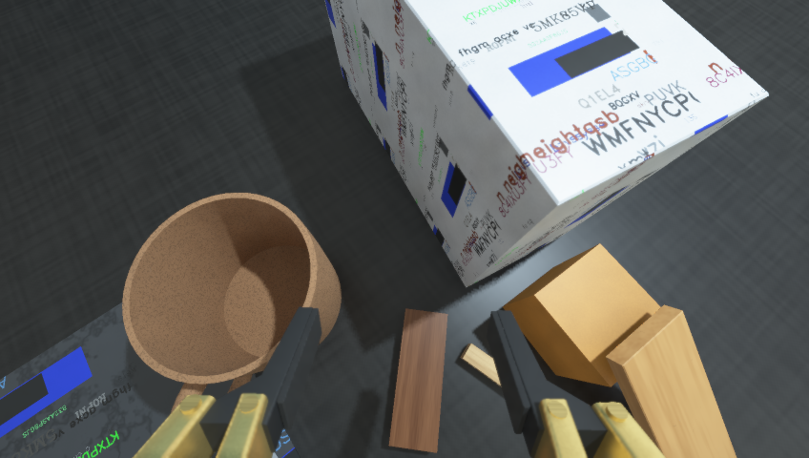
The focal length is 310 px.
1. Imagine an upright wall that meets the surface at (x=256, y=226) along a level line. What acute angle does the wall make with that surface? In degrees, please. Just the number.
3
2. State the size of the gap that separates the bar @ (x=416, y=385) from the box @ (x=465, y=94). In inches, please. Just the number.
1
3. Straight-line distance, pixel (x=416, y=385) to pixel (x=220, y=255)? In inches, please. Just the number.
6
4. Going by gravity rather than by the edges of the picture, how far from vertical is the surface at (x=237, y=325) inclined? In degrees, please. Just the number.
90
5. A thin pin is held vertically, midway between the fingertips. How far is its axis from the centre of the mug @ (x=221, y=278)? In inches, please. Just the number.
4
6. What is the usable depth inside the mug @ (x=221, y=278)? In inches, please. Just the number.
3
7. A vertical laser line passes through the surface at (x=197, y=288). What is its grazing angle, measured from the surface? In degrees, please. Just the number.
3
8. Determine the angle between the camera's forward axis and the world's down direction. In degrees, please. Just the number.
20
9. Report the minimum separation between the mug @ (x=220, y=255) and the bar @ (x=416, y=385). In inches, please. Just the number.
2
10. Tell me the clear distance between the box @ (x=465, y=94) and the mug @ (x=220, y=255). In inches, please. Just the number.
3
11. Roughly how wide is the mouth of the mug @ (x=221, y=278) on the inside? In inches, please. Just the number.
4
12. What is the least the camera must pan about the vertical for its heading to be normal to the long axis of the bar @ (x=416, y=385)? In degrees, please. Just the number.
83
